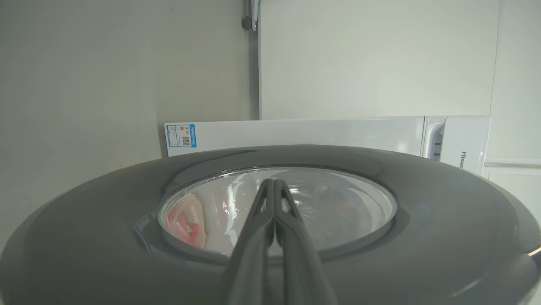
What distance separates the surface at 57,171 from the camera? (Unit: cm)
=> 38.0 centimetres.
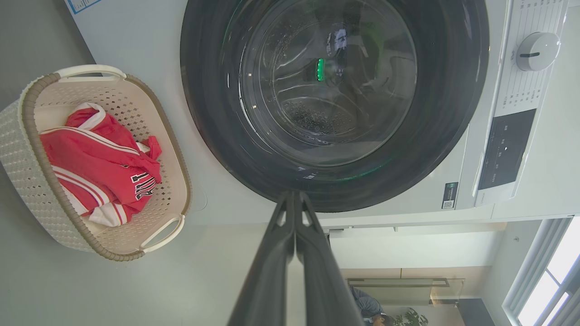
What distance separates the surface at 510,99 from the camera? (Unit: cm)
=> 37.4 centimetres.
